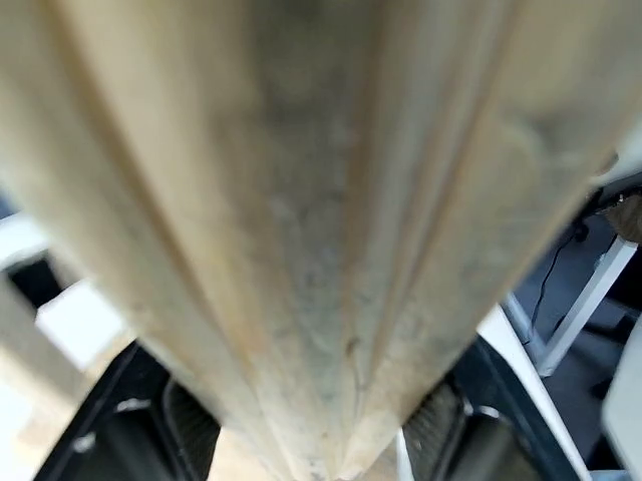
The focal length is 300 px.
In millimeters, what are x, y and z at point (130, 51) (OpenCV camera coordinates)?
(-17, -18, 26)

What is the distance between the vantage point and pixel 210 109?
0.092ft

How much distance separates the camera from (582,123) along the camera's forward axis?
2.8 cm

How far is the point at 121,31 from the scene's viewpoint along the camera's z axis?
1.02 inches

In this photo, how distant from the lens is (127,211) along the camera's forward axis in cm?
3.2

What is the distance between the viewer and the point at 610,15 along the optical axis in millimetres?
25

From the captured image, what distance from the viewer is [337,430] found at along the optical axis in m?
0.064

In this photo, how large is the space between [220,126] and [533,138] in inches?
1.16

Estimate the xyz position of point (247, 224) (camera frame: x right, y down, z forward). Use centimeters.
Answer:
(-0.8, -0.3, 3.3)

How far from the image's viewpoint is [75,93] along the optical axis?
28mm

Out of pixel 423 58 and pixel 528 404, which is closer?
pixel 423 58

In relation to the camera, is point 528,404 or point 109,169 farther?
point 528,404

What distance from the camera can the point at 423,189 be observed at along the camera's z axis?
31mm

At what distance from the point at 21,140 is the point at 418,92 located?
38 mm

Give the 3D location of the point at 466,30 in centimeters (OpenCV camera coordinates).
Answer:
(1.2, -1.9, 2.6)

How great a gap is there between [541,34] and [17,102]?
48 mm

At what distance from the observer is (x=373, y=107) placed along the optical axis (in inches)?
1.09

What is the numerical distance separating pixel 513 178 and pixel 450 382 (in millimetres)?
41

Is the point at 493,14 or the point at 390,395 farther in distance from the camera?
the point at 390,395
